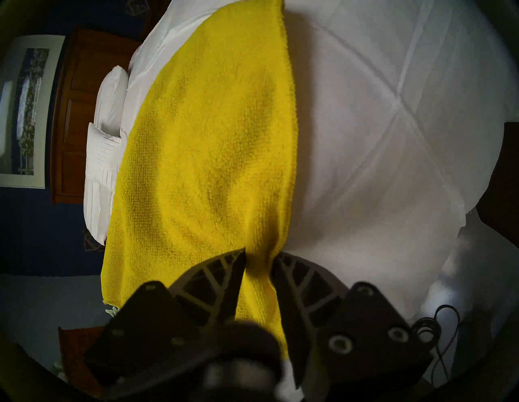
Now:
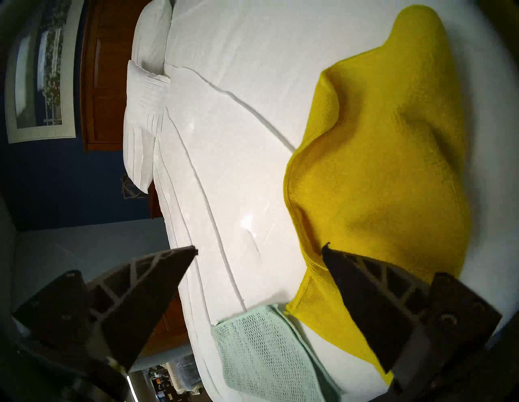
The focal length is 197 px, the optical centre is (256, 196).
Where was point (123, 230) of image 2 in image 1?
[84, 285]
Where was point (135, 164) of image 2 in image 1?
[92, 216]
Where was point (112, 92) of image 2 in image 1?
[79, 149]
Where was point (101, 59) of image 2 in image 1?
[71, 118]
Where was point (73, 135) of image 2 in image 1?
[42, 186]
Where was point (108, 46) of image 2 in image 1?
[78, 106]
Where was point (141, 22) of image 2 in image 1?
[102, 89]
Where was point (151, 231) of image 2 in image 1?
hidden
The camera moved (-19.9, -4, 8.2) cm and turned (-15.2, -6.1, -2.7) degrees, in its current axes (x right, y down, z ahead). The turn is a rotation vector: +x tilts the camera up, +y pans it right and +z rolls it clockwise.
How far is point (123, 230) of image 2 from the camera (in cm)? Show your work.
Match in image 1: (84, 285)
Lens distortion: too large to triangulate
Estimated depth: about 234.8 cm
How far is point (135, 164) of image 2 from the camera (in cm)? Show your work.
Match in image 1: (92, 216)
Lens distortion: too large to triangulate
Estimated depth: about 129.3 cm
